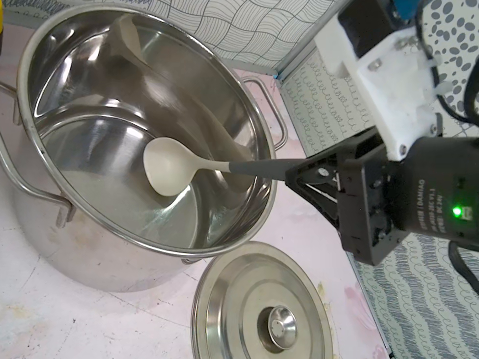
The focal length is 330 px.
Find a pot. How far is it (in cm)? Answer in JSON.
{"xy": [118, 80], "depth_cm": 43.2}
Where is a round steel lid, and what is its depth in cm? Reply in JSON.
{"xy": [262, 344], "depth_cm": 46.8}
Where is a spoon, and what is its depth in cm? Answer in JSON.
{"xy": [170, 164], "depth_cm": 46.9}
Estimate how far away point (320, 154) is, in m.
0.24
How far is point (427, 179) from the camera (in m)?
0.18
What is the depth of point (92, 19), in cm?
33.0
